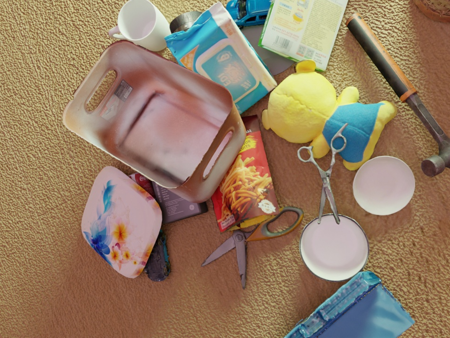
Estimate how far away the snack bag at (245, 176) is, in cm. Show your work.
Endpoints: (242, 117), (266, 219)
Actual size ≈ 19.4 cm
Size in pixels = sqrt((266 - 242)^2 + (219 - 117)^2) = 105 px
Focal length ≈ 430 px
Depth = focal length * actual size / size in pixels = 430 * 19.4 / 105 = 79.4 cm
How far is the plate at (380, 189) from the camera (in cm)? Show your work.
Endpoints: (352, 185), (415, 185)
Actual size ≈ 10.9 cm
Size in pixels = 415 - 352 = 63 px
Depth = focal length * actual size / size in pixels = 430 * 10.9 / 63 = 74.4 cm
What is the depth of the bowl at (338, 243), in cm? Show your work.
Endpoints: (299, 247), (368, 247)
Actual size ≈ 12.1 cm
Size in pixels = 368 - 299 = 69 px
Depth = focal length * actual size / size in pixels = 430 * 12.1 / 69 = 75.4 cm
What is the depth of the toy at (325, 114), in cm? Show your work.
Endpoints: (270, 93), (374, 148)
Actual size ≈ 20.7 cm
Size in pixels = sqrt((374 - 270)^2 + (148 - 93)^2) = 118 px
Depth = focal length * actual size / size in pixels = 430 * 20.7 / 118 = 75.4 cm
